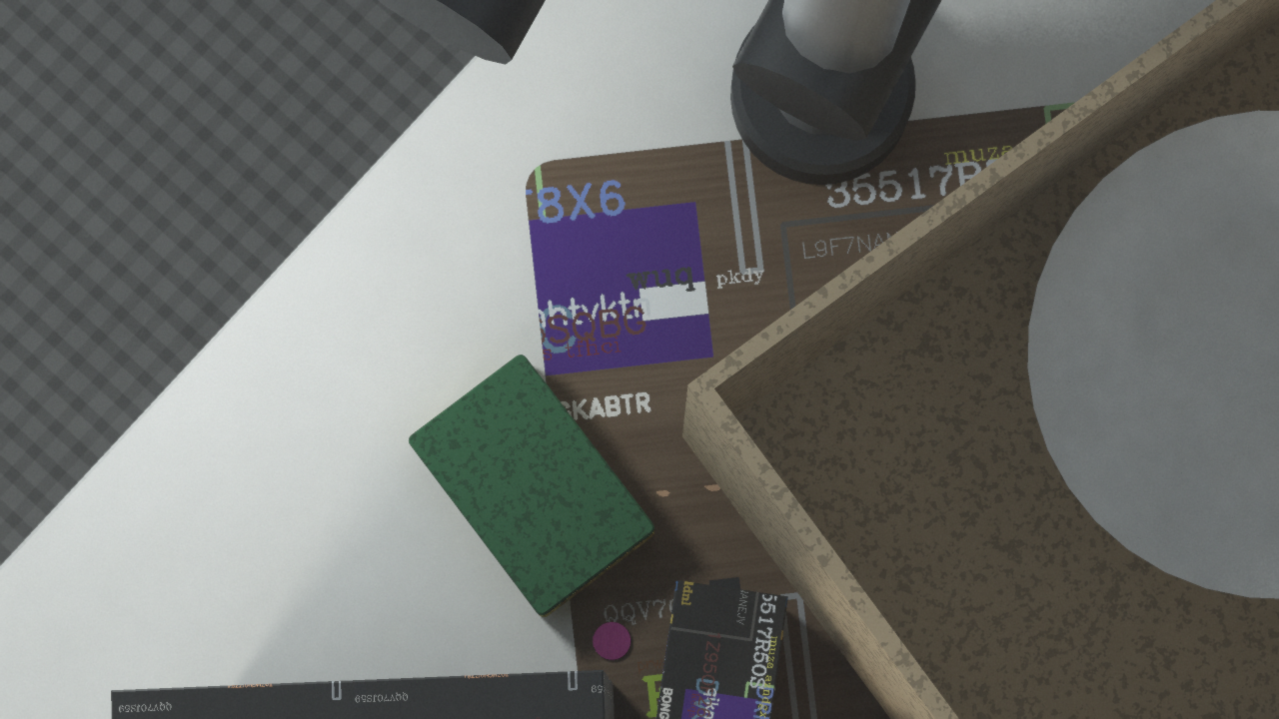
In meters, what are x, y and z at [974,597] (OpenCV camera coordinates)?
(0.167, 0.119, 1.448)

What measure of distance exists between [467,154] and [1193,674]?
449 mm

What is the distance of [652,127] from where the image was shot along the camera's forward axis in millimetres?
1483

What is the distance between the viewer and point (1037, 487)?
1455 mm

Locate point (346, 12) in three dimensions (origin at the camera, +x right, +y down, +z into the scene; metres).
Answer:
(-0.229, -0.272, 2.273)

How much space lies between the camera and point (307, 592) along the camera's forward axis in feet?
4.77

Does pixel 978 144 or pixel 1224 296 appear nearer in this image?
pixel 1224 296

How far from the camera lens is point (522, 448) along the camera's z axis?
143.1 centimetres

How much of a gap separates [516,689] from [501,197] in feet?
1.31

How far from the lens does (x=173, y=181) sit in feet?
7.40

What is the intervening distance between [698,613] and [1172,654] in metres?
0.26

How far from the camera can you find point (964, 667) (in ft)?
4.74

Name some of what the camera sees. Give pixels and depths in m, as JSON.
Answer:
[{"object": "sponge", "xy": [532, 485], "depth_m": 1.429}]

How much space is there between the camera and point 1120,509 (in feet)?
4.49

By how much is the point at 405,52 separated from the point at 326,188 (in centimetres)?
12.3

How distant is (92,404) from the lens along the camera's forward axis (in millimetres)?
2234
